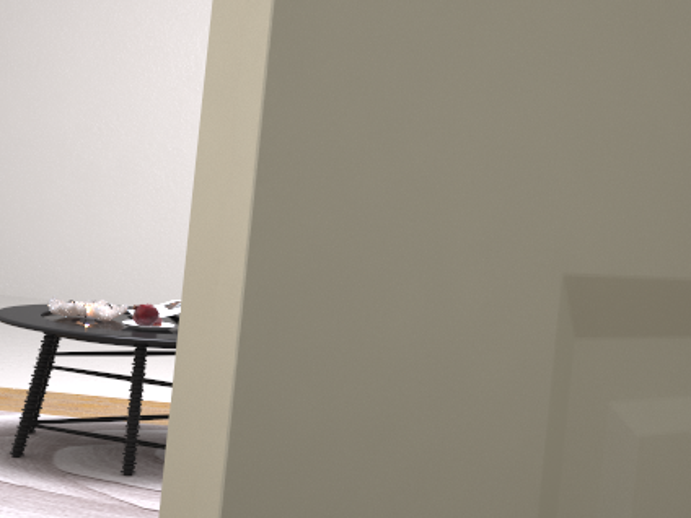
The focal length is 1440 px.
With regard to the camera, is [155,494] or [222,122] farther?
[155,494]

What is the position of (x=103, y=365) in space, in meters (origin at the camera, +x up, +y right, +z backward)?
(-0.49, -1.12, -7.05)

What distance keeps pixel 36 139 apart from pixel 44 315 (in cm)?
506

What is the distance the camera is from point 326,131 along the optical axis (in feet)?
1.14

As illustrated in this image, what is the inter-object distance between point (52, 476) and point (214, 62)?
169 inches

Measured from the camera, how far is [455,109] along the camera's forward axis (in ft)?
1.23

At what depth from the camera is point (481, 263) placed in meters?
0.39

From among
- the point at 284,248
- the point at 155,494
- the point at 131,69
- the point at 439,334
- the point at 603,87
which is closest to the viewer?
the point at 284,248

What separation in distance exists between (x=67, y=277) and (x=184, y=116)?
4.29ft

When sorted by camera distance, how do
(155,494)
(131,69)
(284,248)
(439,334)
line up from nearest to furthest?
(284,248) → (439,334) → (155,494) → (131,69)

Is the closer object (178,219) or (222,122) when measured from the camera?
(222,122)

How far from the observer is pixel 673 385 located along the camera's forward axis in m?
0.47

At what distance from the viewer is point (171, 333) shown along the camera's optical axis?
4.77 metres

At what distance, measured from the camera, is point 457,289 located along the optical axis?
382mm

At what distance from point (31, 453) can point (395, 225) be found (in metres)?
4.61

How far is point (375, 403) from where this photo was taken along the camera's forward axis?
1.20 feet

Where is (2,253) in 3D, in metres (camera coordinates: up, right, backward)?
(0.05, -2.23, -9.89)

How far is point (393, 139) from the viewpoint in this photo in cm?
36

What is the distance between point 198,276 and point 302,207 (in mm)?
39

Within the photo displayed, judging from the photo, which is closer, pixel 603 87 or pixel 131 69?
pixel 603 87

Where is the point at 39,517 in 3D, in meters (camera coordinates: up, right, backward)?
(-0.68, -0.80, -4.01)

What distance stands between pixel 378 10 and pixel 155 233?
9524 mm

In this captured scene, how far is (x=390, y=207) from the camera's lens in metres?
0.36
